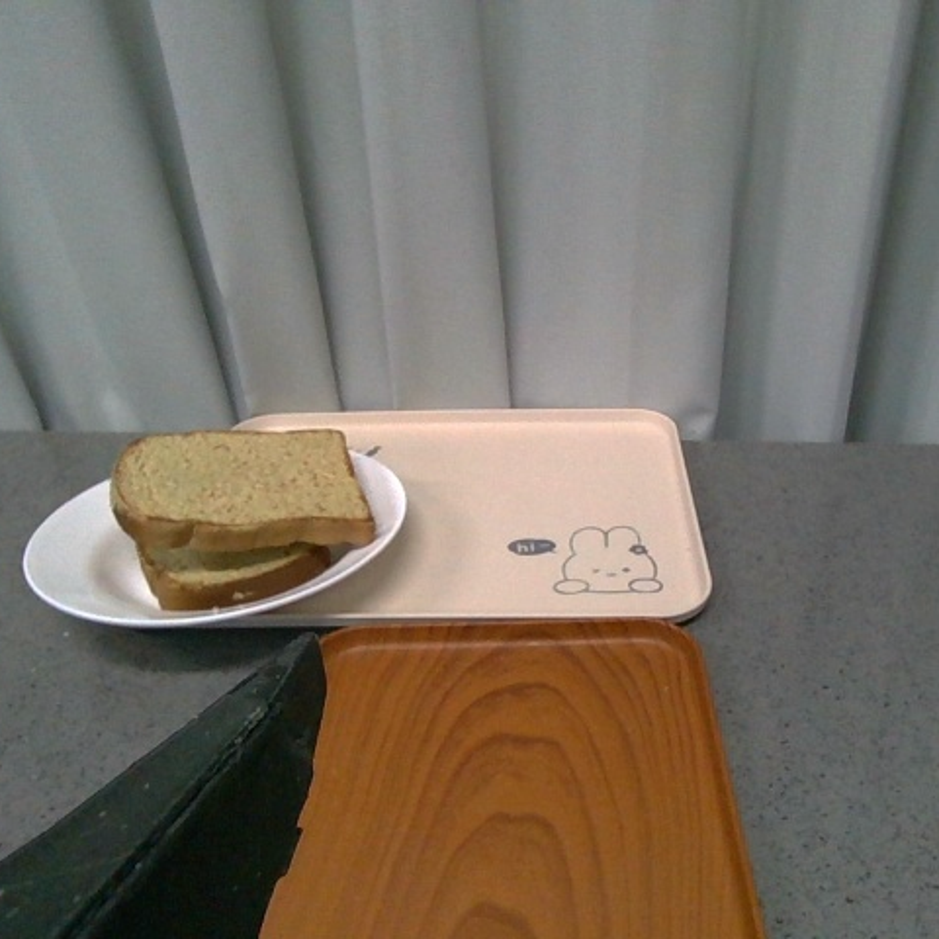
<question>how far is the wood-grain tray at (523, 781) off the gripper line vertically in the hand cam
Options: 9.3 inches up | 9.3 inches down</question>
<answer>9.3 inches down</answer>
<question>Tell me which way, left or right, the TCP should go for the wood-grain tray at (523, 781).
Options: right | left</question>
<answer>left</answer>
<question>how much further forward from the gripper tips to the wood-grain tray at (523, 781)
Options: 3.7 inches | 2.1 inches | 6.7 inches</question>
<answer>6.7 inches</answer>
